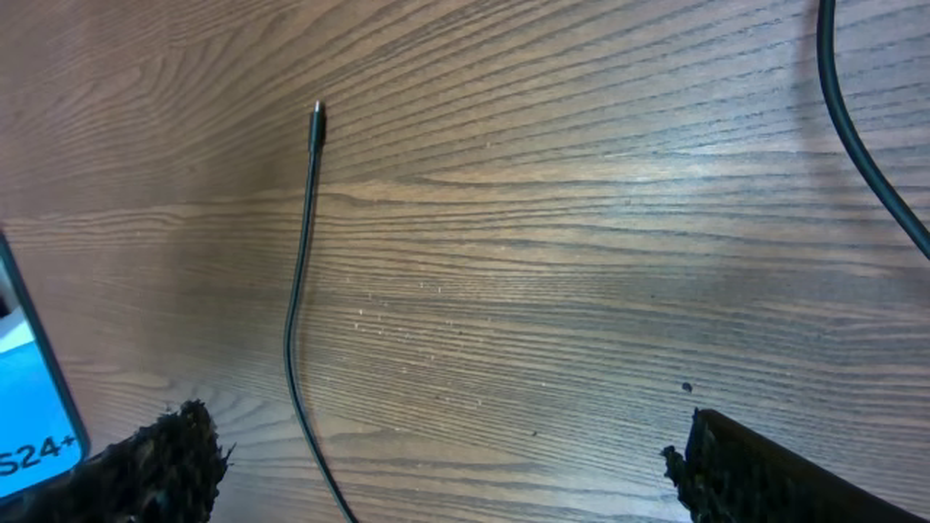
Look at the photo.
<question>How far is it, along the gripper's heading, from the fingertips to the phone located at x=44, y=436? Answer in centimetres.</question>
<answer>6.7 cm.</answer>
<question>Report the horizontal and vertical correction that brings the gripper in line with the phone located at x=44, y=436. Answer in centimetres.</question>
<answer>Left by 16.7 cm and down by 7.1 cm.</answer>
